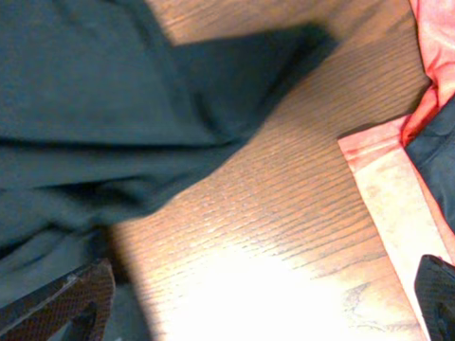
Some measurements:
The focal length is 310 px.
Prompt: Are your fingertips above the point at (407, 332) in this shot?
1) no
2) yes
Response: 2)

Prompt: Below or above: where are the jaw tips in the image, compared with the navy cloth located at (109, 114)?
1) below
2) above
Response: 1)

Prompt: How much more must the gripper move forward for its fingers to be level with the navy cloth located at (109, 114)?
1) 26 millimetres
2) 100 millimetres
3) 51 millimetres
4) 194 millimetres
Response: 4)

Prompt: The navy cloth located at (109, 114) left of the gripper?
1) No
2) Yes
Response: 2)

